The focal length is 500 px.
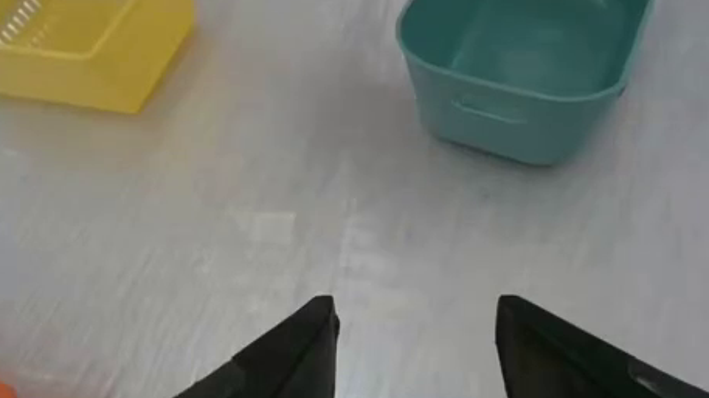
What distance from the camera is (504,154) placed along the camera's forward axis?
24.2 centimetres

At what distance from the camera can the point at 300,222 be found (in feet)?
0.839

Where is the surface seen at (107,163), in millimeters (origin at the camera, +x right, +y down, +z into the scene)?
(-145, -21, 300)

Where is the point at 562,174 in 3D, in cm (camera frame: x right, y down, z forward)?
(10.4, -1.2, 24.8)

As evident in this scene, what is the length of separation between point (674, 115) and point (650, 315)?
0.116 m

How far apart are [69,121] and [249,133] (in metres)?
0.124

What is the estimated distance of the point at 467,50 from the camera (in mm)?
298

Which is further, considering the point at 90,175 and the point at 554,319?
the point at 90,175

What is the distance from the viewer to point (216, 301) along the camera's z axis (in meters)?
0.237

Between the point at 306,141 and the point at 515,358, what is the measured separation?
0.213 m

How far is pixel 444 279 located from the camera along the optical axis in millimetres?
226

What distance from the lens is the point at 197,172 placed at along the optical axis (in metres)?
0.286

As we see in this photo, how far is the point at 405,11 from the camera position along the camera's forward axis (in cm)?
24.7

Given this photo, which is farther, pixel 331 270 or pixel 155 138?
pixel 155 138

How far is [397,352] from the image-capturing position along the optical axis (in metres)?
0.209

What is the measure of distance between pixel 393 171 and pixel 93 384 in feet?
0.573

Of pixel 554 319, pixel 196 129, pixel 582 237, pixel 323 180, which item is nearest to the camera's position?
pixel 554 319
